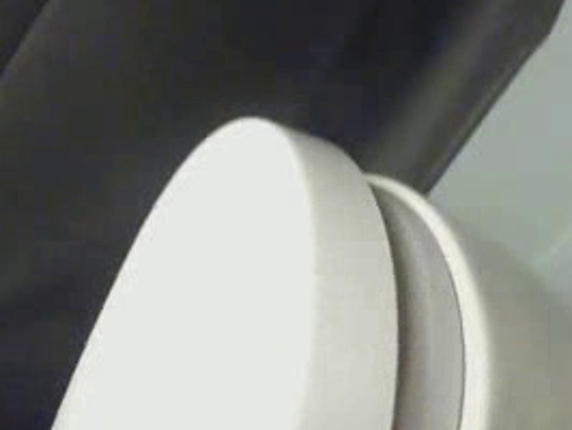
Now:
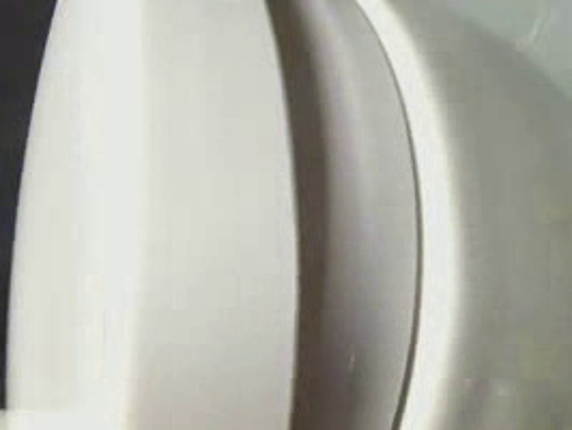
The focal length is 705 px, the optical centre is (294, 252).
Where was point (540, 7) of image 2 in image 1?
out of view
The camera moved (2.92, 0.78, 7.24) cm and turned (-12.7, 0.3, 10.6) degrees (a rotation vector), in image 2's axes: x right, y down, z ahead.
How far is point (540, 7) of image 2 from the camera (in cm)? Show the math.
Match in image 1: out of view, so can't triangulate
Depth ~ 58.4 cm
